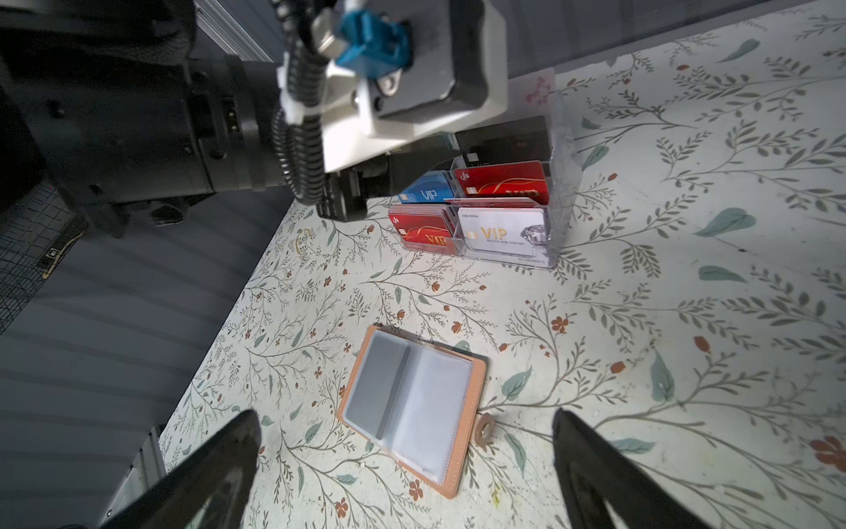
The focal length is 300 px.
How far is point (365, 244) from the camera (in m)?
0.466
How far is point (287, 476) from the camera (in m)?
0.348
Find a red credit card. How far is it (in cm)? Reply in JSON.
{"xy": [509, 179], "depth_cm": 26.8}
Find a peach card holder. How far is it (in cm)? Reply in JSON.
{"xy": [410, 403], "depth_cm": 28.5}
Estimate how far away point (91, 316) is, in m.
0.532
